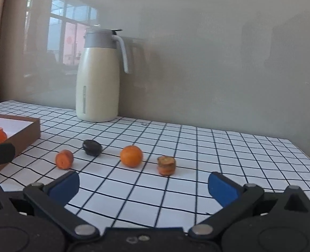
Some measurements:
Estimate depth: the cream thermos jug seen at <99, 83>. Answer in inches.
20.8 in.
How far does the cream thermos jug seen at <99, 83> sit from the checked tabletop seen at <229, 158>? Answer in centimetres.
38.7 cm.
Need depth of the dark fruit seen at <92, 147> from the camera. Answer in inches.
14.1 in.
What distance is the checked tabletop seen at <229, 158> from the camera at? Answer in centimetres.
41.0 cm.
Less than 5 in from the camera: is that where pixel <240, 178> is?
No.
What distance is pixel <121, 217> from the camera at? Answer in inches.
8.6 in.
